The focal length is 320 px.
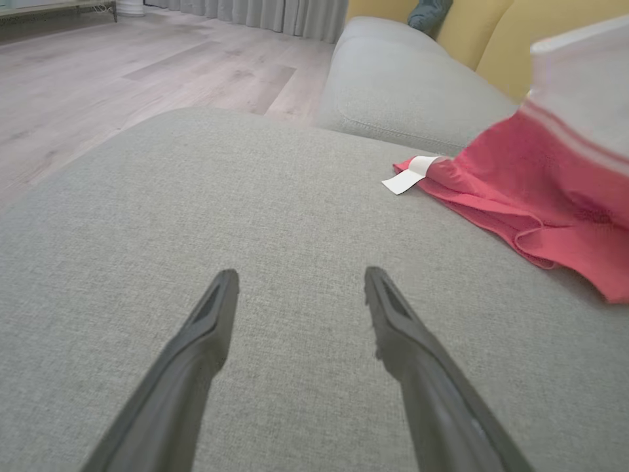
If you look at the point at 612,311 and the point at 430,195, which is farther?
the point at 430,195

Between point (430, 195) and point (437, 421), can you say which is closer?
point (437, 421)

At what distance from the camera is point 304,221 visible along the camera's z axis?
256mm

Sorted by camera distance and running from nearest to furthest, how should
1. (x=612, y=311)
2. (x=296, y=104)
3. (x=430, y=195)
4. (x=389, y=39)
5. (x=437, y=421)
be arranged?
(x=437, y=421), (x=612, y=311), (x=430, y=195), (x=389, y=39), (x=296, y=104)

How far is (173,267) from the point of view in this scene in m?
0.202

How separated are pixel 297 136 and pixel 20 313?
320mm

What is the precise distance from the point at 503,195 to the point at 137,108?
54.31 inches

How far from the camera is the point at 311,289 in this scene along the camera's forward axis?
8.12 inches

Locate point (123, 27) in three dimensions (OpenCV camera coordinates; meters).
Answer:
(-1.407, -1.544, 2.301)

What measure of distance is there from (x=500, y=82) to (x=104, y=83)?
1.638 meters

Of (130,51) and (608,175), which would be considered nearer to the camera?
(608,175)

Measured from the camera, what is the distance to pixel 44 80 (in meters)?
1.308

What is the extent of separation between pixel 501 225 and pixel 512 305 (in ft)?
0.296

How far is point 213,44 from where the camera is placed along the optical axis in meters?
2.360

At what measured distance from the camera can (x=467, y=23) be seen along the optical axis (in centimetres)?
166.0

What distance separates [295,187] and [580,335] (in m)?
0.240

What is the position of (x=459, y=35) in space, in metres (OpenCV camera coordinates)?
(0.755, -1.044, 1.715)

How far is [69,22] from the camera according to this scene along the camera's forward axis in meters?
2.150

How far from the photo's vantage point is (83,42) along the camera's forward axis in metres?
1.826

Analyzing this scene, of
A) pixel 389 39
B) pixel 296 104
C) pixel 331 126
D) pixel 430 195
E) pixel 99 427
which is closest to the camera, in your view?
pixel 99 427

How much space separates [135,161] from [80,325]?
183mm

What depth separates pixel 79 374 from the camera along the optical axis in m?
0.148

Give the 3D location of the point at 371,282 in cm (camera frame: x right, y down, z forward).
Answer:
(1.7, 1.4, 9.8)
